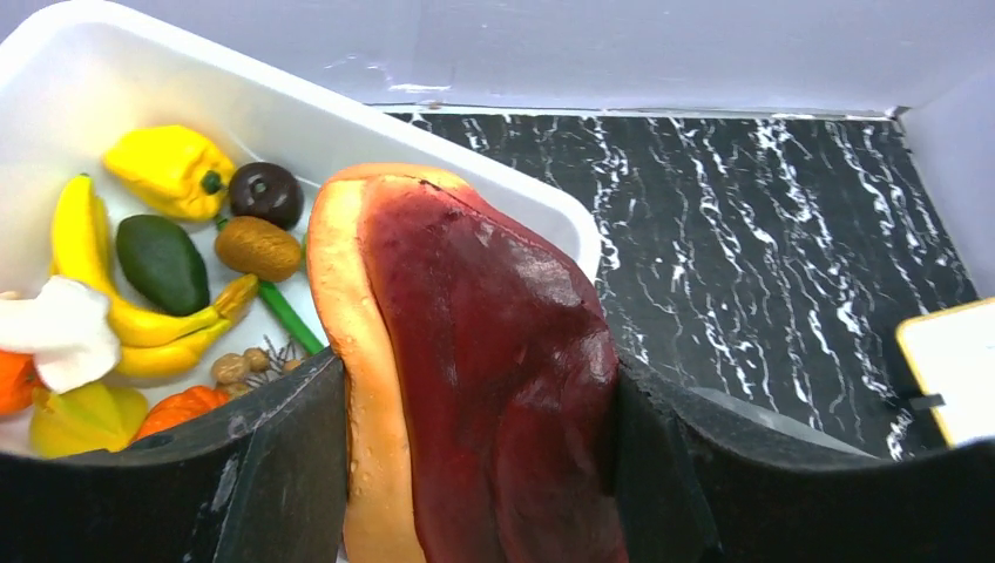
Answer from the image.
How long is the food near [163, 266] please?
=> 3.4 in
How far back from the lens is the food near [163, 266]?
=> 14.6 in
